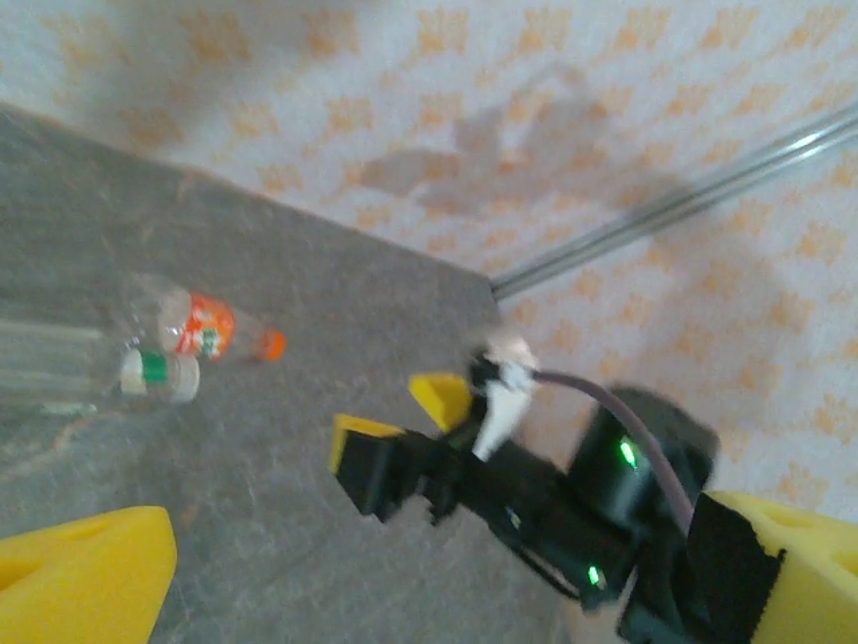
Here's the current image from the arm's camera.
The bottle at pixel x=185, y=322: how long (millimetres)? No need to be exact. Just the number. -> 153
Report the depth value at the orange-patterned wallpaper at pixel x=472, y=133. (Unit: millimetres) No need to be exact. Just the number. -> 584
Find the depth of the bottle at pixel x=185, y=322. (Unit: millimetres) No need to be exact. Just the number. -> 436
the bottle at pixel x=185, y=322 how wide
(Unit: millimetres) No need to be exact. Just the number. -> 50
